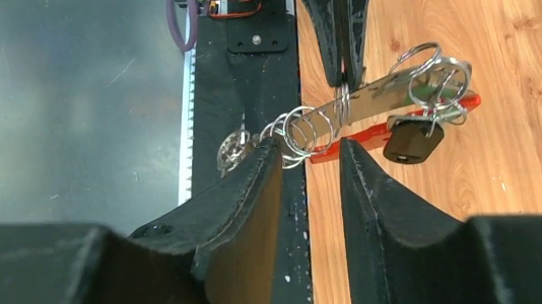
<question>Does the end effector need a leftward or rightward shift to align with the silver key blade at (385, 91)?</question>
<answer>right</answer>
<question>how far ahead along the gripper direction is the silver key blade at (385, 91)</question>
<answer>30 mm</answer>
